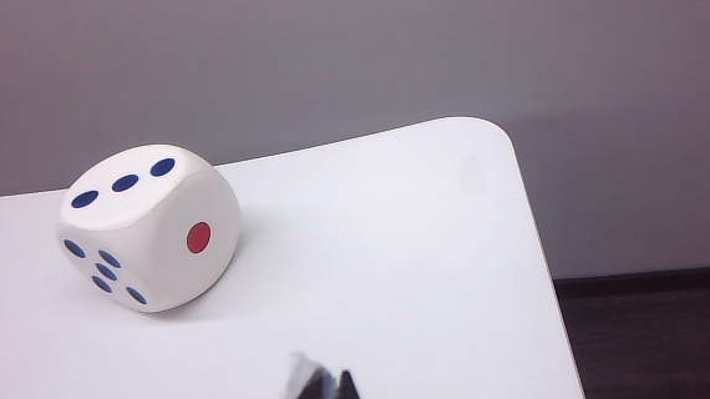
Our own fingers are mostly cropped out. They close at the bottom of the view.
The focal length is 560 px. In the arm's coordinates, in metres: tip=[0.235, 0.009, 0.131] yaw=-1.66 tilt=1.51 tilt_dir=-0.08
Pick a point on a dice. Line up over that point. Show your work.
Dice: pixel (148, 228)
Where the gripper would land: below the image
Error right in the image ~ -0.153 m
Error up in the image ~ 0.187 m
Image right, in the arm's axes = (cos(yaw), sin(yaw)) = (cos(-1.66), sin(-1.66)) = (-0.089, -0.996)
Image up, in the arm's axes = (-sin(yaw), cos(yaw)) = (0.996, -0.089)
Move = error right * image right + error up * image up = -0.153 * (-0.089, -0.996) + 0.187 * (0.996, -0.089) = (0.200, 0.136) m
New position = tip + move = (0.235, 0.009) + (0.200, 0.136) = (0.435, 0.145) m
Distance to move = sqrt(0.200**2 + 0.136**2) = 0.242 m
Lined up before the move (within 0.02 m)? 0.242 >= 0.02, so no
